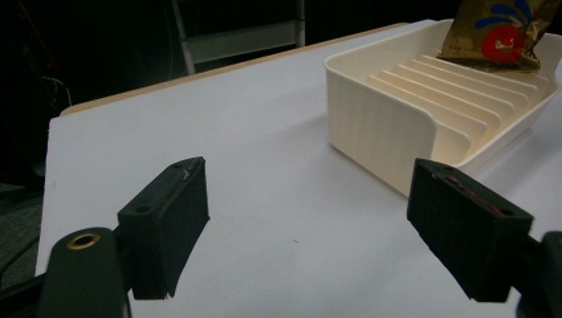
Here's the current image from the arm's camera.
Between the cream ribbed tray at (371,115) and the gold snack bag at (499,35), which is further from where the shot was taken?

That would be the gold snack bag.

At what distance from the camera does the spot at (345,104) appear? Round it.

That's 26 cm.

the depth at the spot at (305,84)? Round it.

Maybe 45 cm.

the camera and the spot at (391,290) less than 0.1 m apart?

no

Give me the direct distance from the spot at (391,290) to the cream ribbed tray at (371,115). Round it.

About 13 cm, straight-line.

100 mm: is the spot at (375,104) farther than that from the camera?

yes

